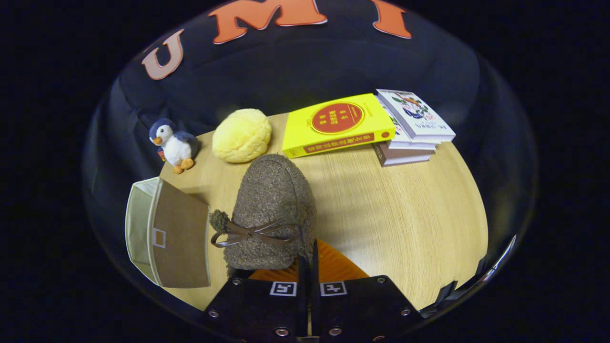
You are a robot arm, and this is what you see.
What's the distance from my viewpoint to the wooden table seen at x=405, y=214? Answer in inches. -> Estimated at 10.7 inches.
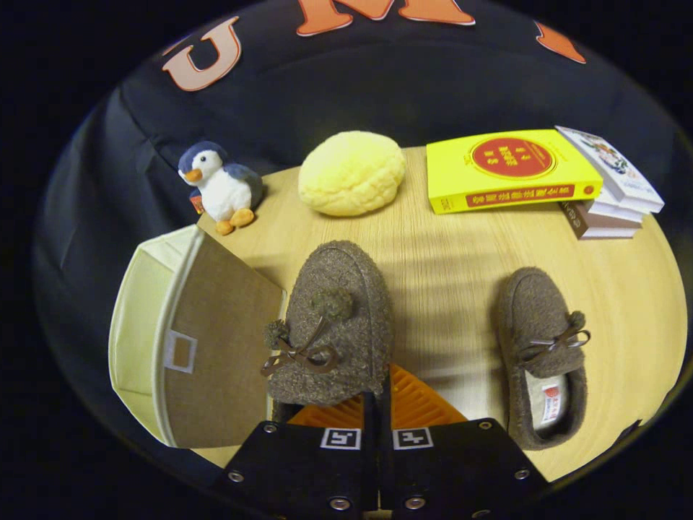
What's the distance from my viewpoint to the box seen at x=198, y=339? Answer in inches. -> Estimated at 7.2 inches.
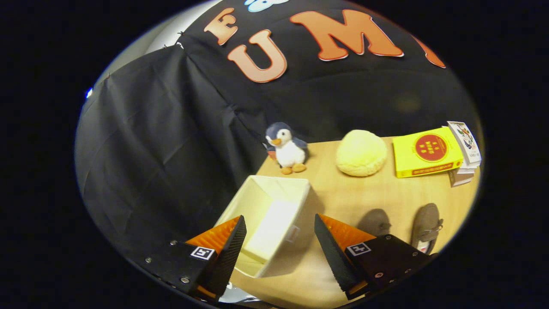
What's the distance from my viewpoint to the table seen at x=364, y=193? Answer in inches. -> Estimated at 14.2 inches.
